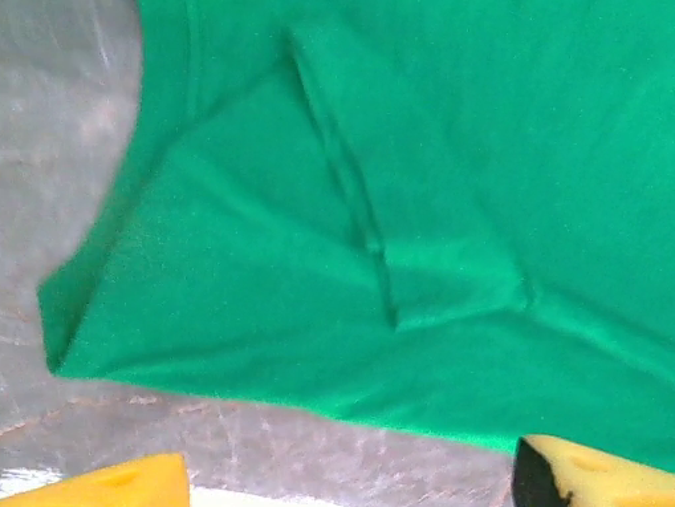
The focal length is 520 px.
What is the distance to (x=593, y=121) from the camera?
30.4 cm

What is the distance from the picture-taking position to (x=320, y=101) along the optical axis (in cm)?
26.0

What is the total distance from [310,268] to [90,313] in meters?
0.102

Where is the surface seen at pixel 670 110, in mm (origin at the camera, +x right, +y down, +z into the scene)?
(205, -88, 319)

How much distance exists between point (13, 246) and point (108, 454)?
0.339 ft

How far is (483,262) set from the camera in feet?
0.923

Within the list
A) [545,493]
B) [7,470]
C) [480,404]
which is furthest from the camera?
[480,404]

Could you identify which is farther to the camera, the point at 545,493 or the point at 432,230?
the point at 432,230

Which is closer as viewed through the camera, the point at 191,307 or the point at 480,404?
the point at 191,307

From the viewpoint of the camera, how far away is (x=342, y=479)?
0.269 meters

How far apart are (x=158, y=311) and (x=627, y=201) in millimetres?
273

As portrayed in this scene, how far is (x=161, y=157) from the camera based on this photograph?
24.4 centimetres

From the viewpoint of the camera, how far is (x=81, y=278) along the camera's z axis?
0.768ft

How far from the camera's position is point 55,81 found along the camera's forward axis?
0.234 meters

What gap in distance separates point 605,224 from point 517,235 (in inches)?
2.37

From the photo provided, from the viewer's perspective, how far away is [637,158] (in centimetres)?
31.3

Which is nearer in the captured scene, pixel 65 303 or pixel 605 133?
pixel 65 303

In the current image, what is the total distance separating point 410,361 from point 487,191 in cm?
10.2

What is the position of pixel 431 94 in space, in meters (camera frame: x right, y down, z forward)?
(0.050, -0.083, 0.277)

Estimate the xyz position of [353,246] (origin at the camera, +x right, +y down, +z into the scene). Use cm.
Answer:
(0.8, -0.4, 26.5)

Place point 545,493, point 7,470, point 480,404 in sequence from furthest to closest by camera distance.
point 480,404 > point 7,470 > point 545,493

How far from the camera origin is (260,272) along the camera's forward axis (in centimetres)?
25.2

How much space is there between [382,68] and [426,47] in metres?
0.029
